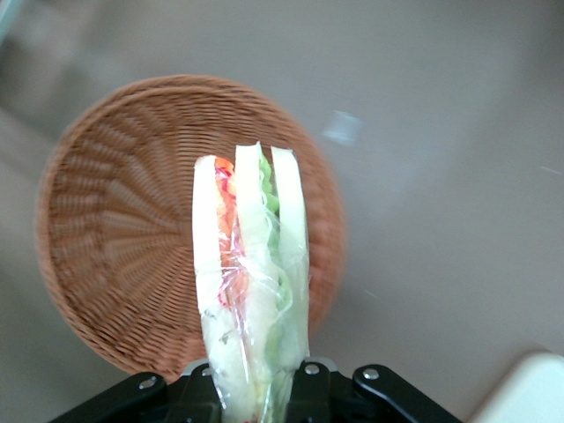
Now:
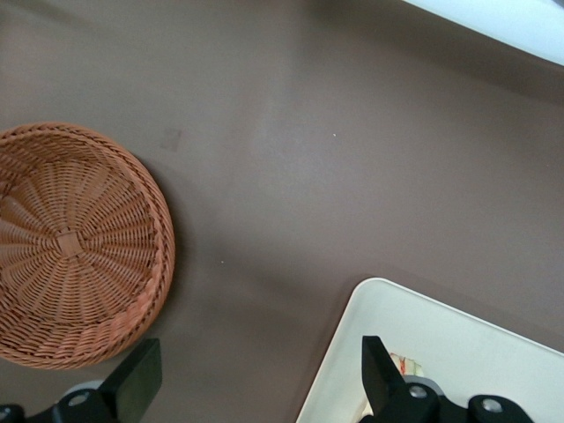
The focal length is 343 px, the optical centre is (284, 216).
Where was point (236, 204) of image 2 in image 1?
[408, 229]
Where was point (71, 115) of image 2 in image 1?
[228, 70]
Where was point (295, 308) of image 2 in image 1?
[446, 370]
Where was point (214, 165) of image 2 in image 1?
[393, 174]
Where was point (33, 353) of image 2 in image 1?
[132, 357]
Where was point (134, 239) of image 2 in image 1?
hidden
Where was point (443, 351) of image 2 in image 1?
out of view
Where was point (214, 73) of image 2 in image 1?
[423, 57]
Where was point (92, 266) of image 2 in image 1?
hidden
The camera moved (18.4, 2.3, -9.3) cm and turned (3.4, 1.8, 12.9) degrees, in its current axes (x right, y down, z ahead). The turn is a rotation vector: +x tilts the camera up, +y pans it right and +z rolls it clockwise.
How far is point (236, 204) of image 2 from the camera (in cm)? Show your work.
In image 1: (408, 229)
Lens distortion: small
With the camera's turn undone = (408, 229) rotated by (-3.4, -1.8, -12.9) degrees = (398, 222)
Shift in x = 398 - 236 = 162 px
Pixels from centre = 398 - 284 = 114 px
Depth = (focal length * move right - pixels from centre * move ahead) / shift = (343 * 18.4 - 114 * (-9.3)) / 162 = (6311.2 - (-1060.2)) / 162 = 7371.4 / 162 = 45.5 cm
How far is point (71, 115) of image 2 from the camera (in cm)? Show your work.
In image 1: (228, 70)
Lens distortion: small
With the camera's turn undone = (228, 70) rotated by (-3.4, -1.8, -12.9) degrees = (190, 109)
Shift in x = 190 - 71 = 119 px
Pixels from centre = 190 - 284 = -94 px
Depth = (focal length * move right - pixels from centre * move ahead) / shift = (343 * 18.4 - (-94) * (-9.3)) / 119 = (6311.2 - 874.2) / 119 = 5437 / 119 = 45.7 cm
